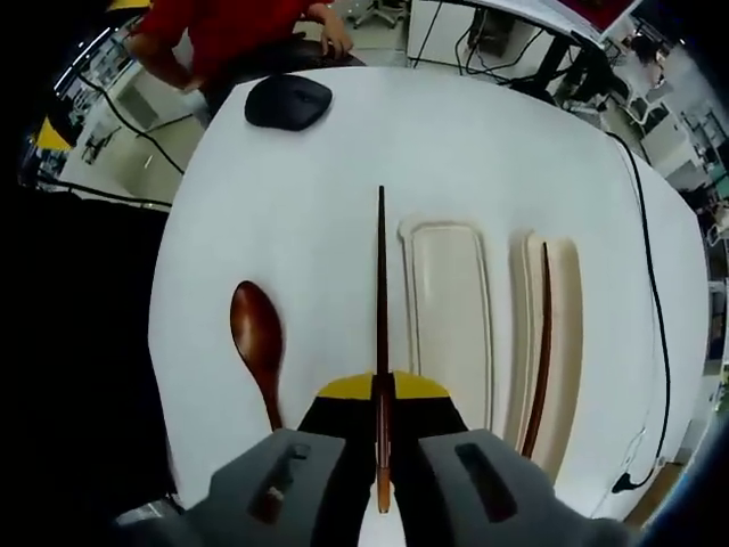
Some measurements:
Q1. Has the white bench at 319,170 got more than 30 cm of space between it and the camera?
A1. nope

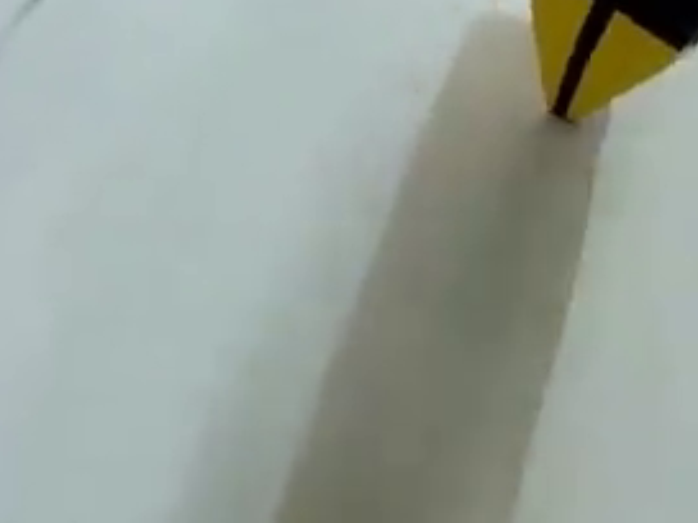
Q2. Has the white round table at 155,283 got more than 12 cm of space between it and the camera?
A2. yep

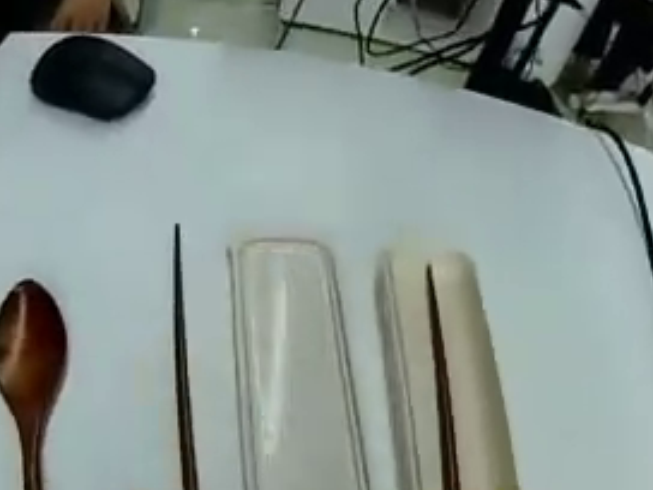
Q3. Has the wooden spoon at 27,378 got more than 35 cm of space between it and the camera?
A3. nope

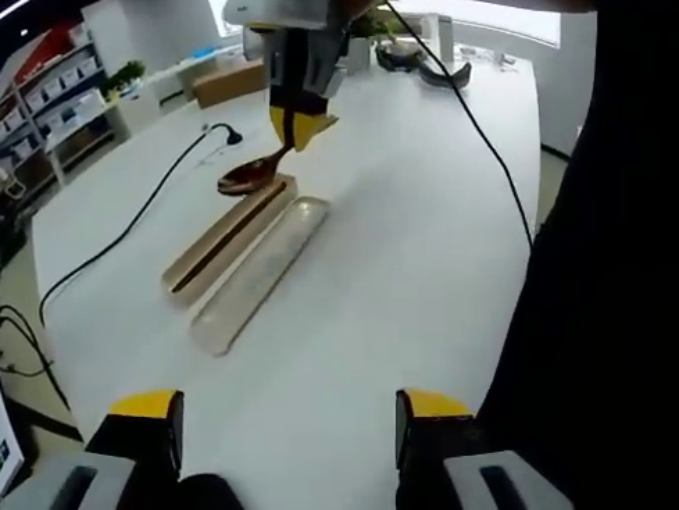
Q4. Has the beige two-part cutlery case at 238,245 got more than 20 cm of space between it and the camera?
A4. yep

